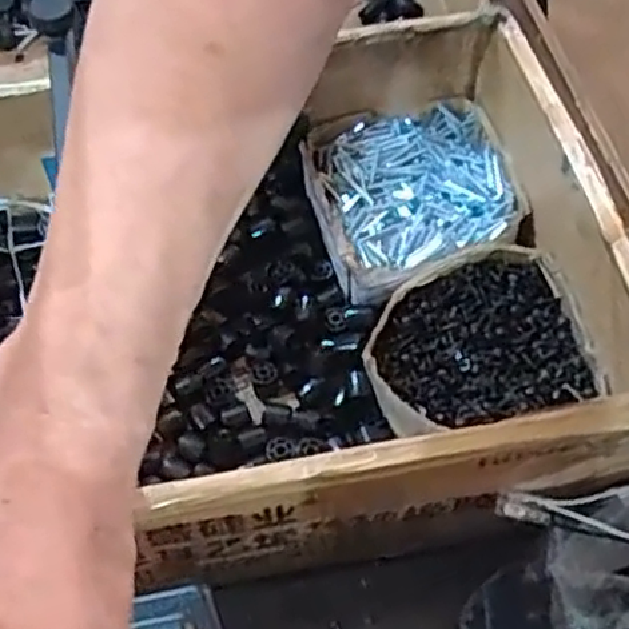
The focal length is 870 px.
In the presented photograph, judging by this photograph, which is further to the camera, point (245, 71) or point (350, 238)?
point (350, 238)

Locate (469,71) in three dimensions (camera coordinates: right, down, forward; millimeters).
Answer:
(124, -198, 706)

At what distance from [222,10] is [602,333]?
0.397m

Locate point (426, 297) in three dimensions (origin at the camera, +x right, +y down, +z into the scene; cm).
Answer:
(8.1, -1.4, 64.9)

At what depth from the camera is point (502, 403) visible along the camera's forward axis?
615 mm

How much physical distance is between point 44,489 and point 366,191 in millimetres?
515

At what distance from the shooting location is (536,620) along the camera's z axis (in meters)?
0.543

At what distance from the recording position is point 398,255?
26.73 inches

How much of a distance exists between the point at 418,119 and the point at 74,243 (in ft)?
1.704

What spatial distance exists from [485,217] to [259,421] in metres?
0.234

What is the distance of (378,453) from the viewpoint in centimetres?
47.7

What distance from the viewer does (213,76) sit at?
26.8cm

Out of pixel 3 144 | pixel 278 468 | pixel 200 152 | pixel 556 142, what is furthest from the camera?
pixel 3 144

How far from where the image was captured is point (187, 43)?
26.9cm

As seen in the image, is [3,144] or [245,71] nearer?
[245,71]

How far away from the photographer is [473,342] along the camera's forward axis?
641 millimetres

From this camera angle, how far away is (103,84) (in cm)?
26.9

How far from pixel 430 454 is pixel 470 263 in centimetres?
21.9

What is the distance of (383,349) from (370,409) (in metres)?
0.048

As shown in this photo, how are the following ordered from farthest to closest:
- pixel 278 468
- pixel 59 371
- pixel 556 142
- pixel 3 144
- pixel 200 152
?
pixel 3 144 → pixel 556 142 → pixel 278 468 → pixel 200 152 → pixel 59 371

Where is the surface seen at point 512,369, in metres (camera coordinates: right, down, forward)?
(0.137, 0.037, 0.629)

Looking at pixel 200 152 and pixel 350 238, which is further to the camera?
pixel 350 238

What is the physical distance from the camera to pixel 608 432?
1.617 feet
